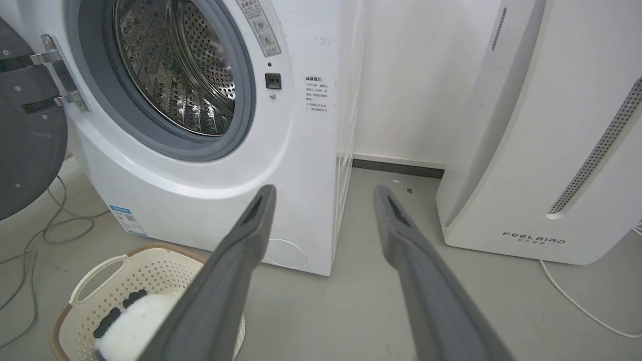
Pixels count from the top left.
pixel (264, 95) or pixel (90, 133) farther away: pixel (90, 133)
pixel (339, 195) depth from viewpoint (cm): 56.7
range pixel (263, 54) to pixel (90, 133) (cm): 43.7
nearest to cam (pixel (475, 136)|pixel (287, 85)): pixel (287, 85)
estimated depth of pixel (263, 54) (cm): 33.7
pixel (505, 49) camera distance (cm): 45.1
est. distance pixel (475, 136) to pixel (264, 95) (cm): 47.3
